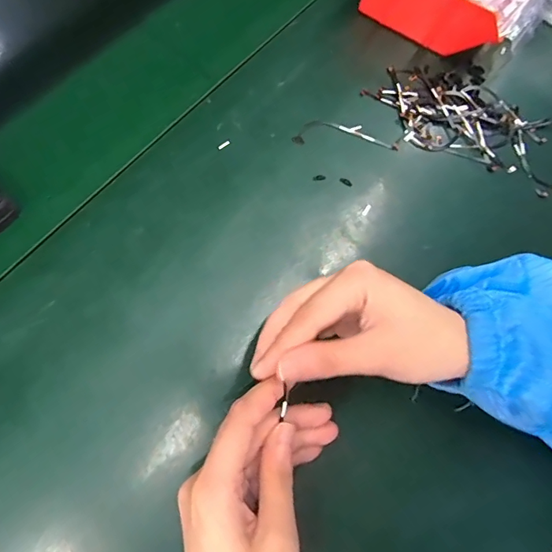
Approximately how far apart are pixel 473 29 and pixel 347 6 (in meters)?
0.117

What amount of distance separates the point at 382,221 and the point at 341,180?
46mm

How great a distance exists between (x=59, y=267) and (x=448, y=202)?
12.32 inches

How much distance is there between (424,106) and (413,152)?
5.1 cm

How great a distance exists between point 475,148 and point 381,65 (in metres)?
0.115

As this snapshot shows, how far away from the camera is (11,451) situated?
0.277 metres

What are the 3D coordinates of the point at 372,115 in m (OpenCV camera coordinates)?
(0.085, -0.145, 0.388)

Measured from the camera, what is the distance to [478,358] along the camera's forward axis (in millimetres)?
255

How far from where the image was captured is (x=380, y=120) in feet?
1.271

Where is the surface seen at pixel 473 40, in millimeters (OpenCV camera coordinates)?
(173, -210, 384)

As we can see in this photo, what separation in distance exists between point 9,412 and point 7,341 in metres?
0.045

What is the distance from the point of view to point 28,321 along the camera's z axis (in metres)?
0.291

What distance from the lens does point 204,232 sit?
13.27 inches

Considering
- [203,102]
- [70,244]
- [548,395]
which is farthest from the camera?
[203,102]

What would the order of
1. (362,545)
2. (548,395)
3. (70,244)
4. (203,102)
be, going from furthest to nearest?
(362,545), (203,102), (70,244), (548,395)

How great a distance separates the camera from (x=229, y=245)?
337 millimetres

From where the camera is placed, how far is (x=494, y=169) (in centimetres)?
39.0

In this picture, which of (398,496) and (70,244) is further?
(398,496)

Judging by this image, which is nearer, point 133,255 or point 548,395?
point 548,395

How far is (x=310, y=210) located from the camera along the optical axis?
35.2 centimetres

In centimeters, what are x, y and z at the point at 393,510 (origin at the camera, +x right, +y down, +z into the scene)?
(9.2, 18.6, 41.2)

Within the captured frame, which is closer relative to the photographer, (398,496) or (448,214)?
(448,214)

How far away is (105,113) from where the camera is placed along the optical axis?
1.203ft
